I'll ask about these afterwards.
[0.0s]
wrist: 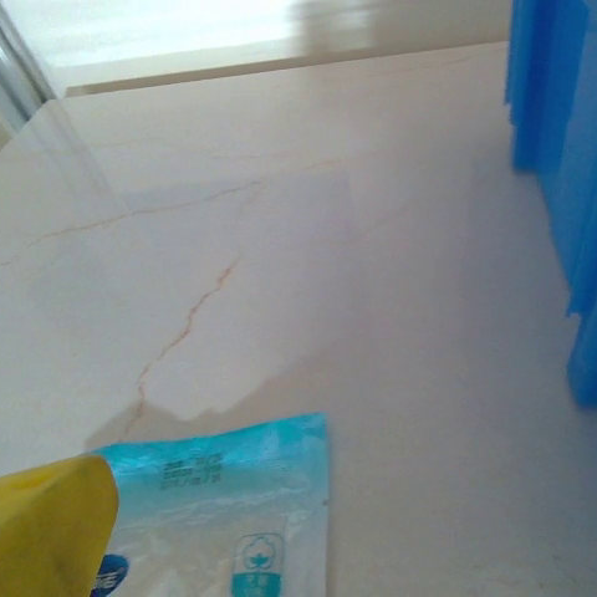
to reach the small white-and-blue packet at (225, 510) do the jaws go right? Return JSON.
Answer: {"answer": false}
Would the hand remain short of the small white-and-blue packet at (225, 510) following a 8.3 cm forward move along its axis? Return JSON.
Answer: {"answer": false}
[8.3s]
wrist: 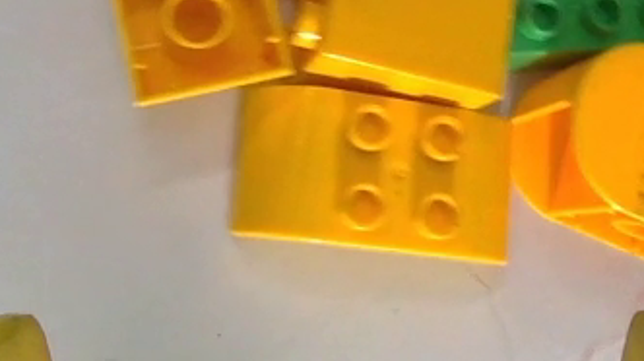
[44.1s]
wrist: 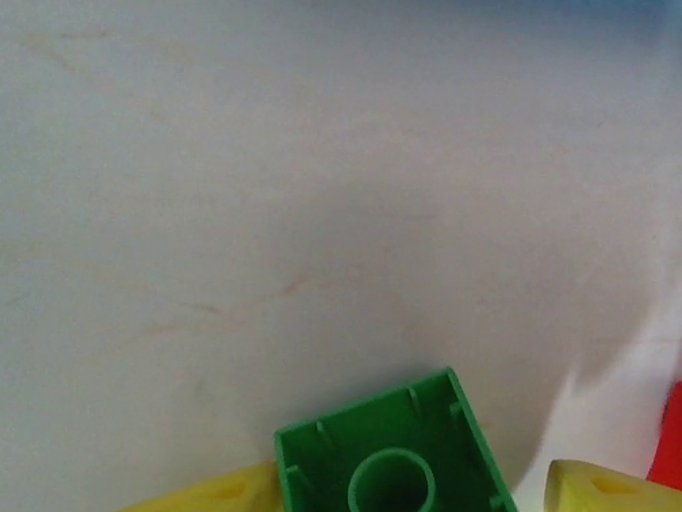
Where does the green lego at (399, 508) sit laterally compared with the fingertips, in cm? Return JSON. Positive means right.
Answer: {"right_cm": -0.3}
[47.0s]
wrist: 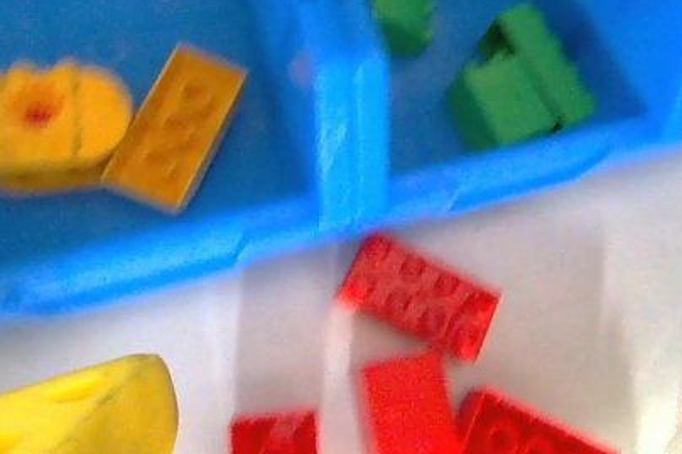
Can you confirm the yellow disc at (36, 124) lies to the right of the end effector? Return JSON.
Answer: {"answer": false}
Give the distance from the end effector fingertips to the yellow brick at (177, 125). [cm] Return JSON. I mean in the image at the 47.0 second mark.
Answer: {"answer_cm": 20.7}
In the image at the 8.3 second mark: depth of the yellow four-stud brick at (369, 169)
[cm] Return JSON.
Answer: {"answer_cm": 15.7}
